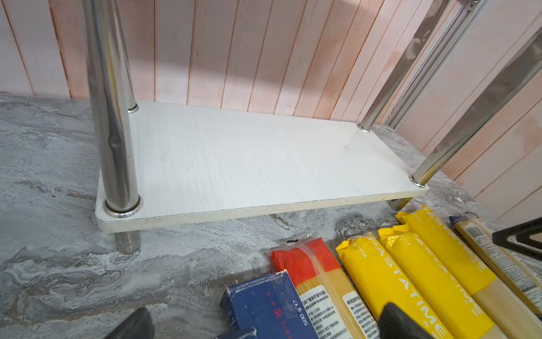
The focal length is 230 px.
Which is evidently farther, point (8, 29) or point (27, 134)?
point (8, 29)

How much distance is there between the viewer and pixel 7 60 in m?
0.36

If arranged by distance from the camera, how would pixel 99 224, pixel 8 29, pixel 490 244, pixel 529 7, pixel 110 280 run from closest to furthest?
pixel 99 224
pixel 110 280
pixel 8 29
pixel 490 244
pixel 529 7

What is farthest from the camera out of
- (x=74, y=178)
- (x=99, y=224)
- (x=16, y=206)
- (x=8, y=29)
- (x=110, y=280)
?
(x=8, y=29)

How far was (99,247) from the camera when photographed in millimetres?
234

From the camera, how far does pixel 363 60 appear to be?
65.6 cm

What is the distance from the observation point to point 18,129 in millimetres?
309

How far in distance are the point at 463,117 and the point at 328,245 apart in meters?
0.28

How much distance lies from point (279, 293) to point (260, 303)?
22mm

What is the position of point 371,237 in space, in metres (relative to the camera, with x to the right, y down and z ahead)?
(0.149, 0.096, 0.345)

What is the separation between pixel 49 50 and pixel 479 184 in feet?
3.31

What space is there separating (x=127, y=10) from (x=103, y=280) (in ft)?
1.27

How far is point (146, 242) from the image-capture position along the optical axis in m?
0.25

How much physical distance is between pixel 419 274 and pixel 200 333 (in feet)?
1.01

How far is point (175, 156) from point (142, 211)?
0.270 ft

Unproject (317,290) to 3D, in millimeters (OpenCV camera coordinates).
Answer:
(51, 124, 248)

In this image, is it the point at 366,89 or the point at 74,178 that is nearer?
the point at 74,178

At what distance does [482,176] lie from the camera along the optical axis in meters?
0.66

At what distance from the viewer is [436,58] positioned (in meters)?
0.74

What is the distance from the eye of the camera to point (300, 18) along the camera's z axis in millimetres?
513

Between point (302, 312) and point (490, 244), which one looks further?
point (490, 244)

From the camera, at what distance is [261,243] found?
0.30 meters

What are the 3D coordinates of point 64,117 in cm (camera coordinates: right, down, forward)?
(-31.5, -7.4, 35.3)
